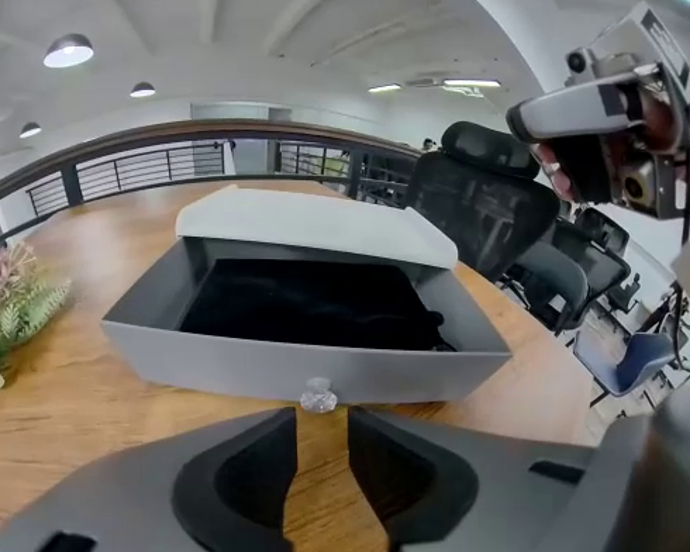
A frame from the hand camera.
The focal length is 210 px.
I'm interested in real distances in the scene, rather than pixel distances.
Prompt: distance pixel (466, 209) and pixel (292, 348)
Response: 70.6 cm

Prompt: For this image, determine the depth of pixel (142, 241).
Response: 24.5 cm

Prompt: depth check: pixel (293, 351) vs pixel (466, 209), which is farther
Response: pixel (466, 209)

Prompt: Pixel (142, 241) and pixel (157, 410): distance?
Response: 28.4 cm

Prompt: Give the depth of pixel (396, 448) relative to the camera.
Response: 5.6 cm

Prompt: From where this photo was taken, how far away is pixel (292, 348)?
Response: 9.8 cm

